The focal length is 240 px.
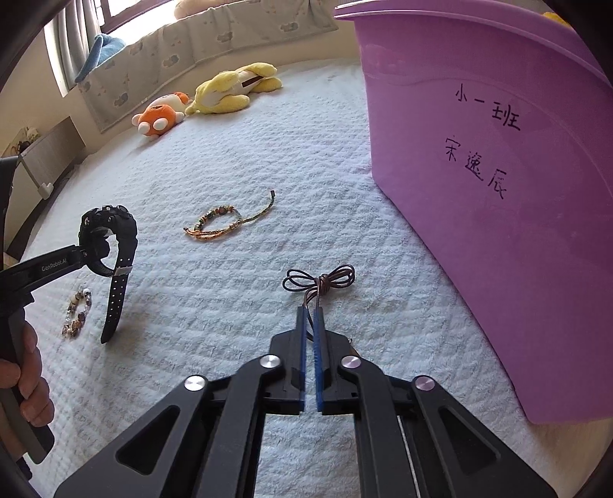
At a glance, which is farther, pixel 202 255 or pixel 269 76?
pixel 269 76

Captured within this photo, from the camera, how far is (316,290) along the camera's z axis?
0.558ft

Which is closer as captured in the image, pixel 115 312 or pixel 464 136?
pixel 464 136

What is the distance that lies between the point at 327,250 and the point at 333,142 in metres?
0.188

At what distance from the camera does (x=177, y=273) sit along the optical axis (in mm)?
196

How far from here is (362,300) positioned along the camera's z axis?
0.162m

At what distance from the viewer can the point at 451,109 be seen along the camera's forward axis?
0.277 ft

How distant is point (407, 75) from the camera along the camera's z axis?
0.323ft

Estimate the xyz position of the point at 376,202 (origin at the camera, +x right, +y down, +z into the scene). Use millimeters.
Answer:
(66, -58, 217)

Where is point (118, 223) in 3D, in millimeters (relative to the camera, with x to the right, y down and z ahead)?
(-158, -32, 148)

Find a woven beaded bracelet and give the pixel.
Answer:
(226, 226)

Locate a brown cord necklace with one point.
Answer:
(322,282)

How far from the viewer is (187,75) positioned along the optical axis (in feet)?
2.089

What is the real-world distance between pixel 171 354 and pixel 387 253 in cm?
19.0

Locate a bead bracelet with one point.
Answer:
(77, 314)

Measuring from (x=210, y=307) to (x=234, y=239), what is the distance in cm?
6.9

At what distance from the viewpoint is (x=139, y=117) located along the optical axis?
41.9 cm

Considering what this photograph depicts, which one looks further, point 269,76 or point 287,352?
point 269,76

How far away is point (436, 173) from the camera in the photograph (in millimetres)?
125

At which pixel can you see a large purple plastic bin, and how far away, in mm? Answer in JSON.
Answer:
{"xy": [498, 192], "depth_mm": 81}

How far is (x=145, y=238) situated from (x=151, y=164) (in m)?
0.228
